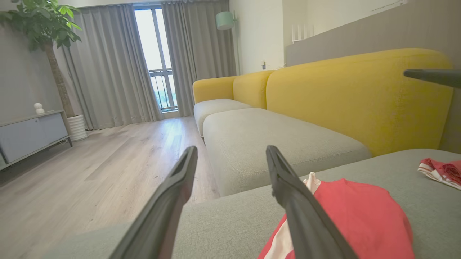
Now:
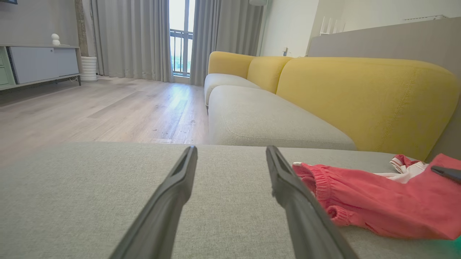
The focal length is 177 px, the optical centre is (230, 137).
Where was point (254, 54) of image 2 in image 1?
[234, 73]
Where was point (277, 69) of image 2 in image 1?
[262, 84]
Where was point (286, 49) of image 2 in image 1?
[263, 62]
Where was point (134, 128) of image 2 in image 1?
[134, 180]
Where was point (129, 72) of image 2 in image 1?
[118, 120]
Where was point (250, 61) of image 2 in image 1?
[232, 82]
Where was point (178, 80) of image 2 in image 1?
[168, 115]
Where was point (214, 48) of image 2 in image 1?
[195, 77]
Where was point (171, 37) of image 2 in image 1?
[152, 77]
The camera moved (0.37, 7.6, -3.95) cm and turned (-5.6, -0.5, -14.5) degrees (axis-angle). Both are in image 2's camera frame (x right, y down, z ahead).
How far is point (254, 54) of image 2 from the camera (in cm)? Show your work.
Match in image 1: (234, 73)
Lens distortion: small
Corrected for the turn = (234, 73) rotated by (5.6, 0.5, 14.5) degrees = (255, 56)
Disparity in y = 56 − 54 = 2 px, too small to triangulate
Estimated depth ≈ 347.0 cm
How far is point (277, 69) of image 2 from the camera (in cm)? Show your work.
Match in image 1: (262, 84)
Lens distortion: small
Corrected for the turn = (262, 84) rotated by (5.6, 0.5, 14.5) degrees = (280, 75)
Disparity in y = 75 − 69 = 6 px, too small to triangulate
Estimated depth ≈ 165.3 cm
